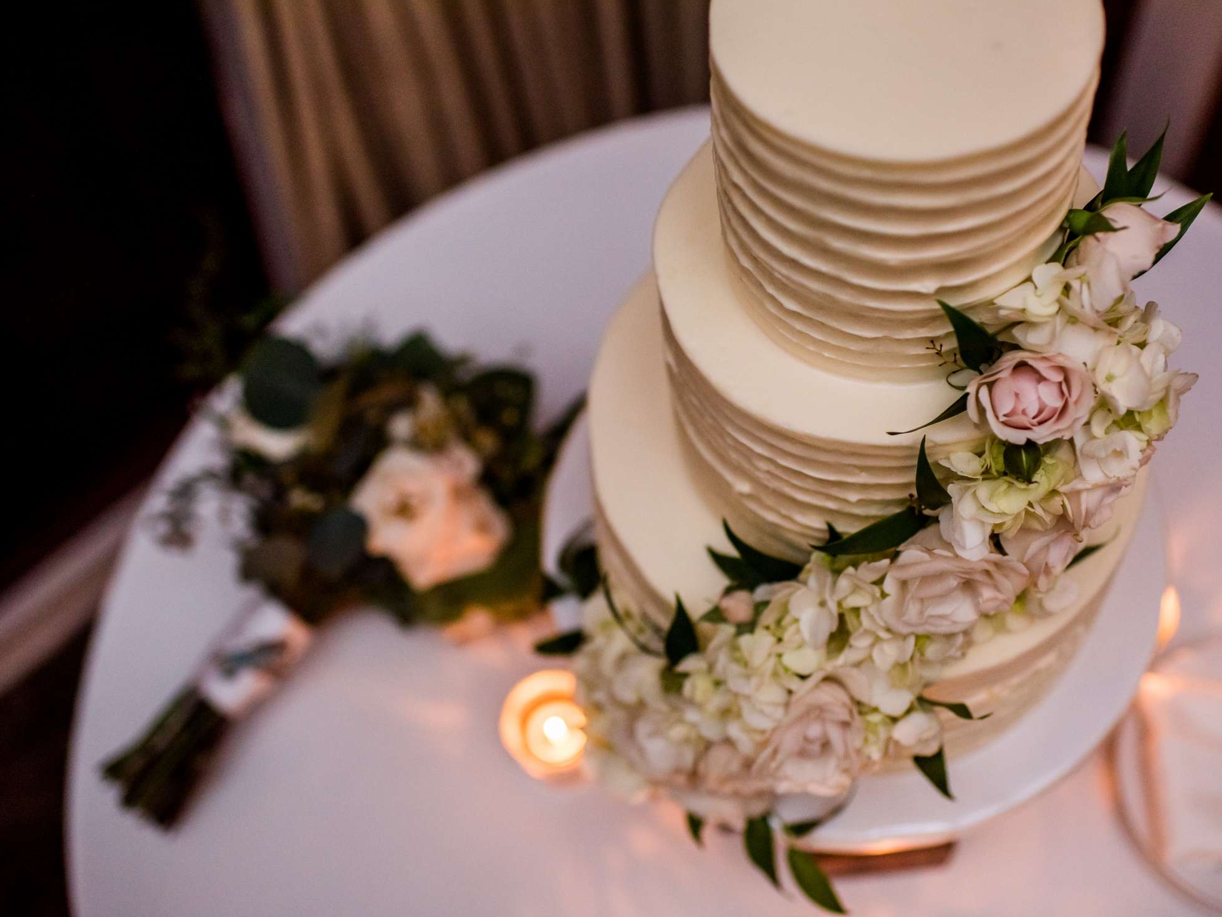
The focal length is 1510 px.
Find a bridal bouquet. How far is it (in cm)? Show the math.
Position in the image: (350, 523)
Opposite edges: (108, 778), (494, 370)
Apparent size = sqrt((494 - 108)**2 + (778 - 370)**2) = 562 px
Physical size ~ 37.0 cm
Distance = focal length * physical size / apparent size = 1510 * 37.0 / 562 = 99.4 cm
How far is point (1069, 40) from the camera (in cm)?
62.1
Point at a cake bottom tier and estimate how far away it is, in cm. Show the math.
Position in the image: (692, 519)
Opposite edges: (588, 434), (1064, 667)
Apparent size = sqrt((1064 - 588)**2 + (667 - 434)**2) = 530 px
Physical size ~ 28.0 cm
Distance = focal length * physical size / apparent size = 1510 * 28.0 / 530 = 79.8 cm
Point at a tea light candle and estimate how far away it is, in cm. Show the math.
Position in the image: (543, 724)
Opposite edges: (540, 670), (547, 776)
Apparent size = sqrt((547 - 540)**2 + (776 - 670)**2) = 106 px
Physical size ~ 6.6 cm
Distance = focal length * physical size / apparent size = 1510 * 6.6 / 106 = 94.0 cm
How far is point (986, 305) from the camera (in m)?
0.646
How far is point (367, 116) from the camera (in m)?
1.355
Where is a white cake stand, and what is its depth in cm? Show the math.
Position in the image: (1009, 753)
Opposite edges: (547, 564), (1108, 730)
Apparent size = sqrt((1108 - 547)**2 + (730 - 564)**2) = 585 px
Physical size ~ 32.7 cm
Distance = focal length * physical size / apparent size = 1510 * 32.7 / 585 = 84.4 cm
